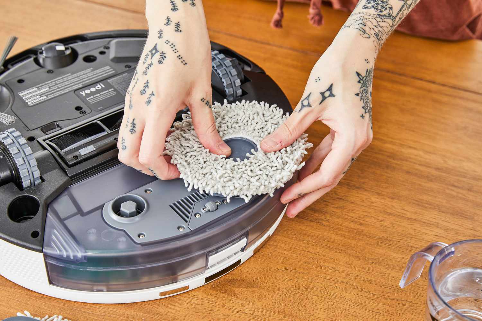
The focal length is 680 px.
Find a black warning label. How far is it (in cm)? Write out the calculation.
Position in the image: (63, 85)
Edge pixels: (22, 99), (112, 69)
Apparent size = √((112 − 22)² + (99 − 69)²) = 95 px
Real size ≈ 11.5 cm
Distance from the camera = focal length × real size ÷ apparent size = 680 × 11.5 ÷ 95 = 82.3 cm
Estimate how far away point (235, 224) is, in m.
0.693
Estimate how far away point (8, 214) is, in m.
0.681
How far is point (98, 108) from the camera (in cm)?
80.0
